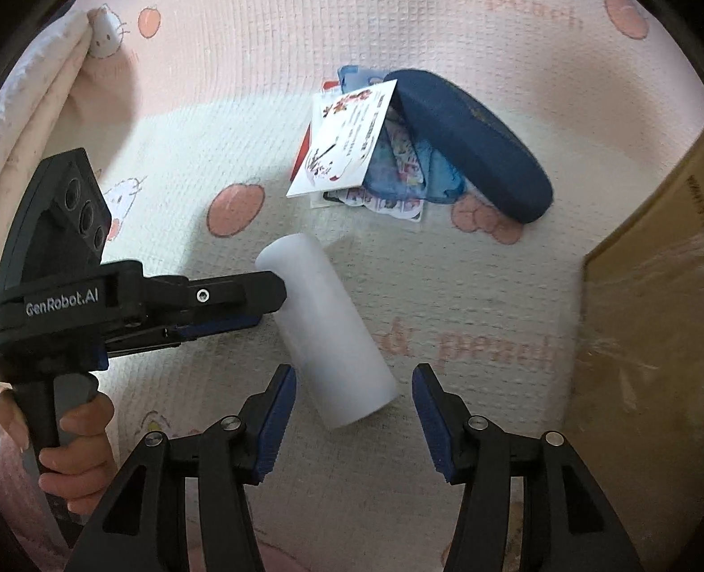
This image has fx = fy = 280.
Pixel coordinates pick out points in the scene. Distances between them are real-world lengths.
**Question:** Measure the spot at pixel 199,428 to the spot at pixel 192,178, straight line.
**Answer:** 10.0 inches

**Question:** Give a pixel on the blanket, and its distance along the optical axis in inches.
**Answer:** 485,309, 7.3 inches

